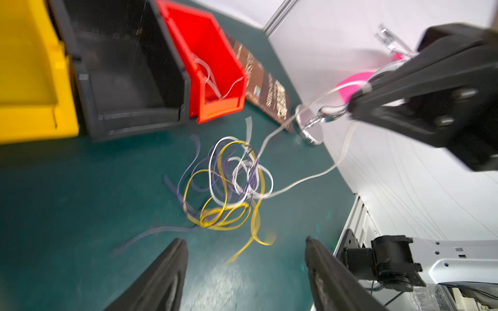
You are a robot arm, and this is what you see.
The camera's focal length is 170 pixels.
The lateral offset of the black bin near (132,79) from the gripper fingertips is 18cm to the left.
From the end effector fingertips to the brown packet it is 43cm.
Lining my fingers up with the red plastic bin near (199,39) takes a sideways move of 10cm to the left.
For the fingertips to be even with the red plastic bin near (199,39), the arm must advance 36cm.
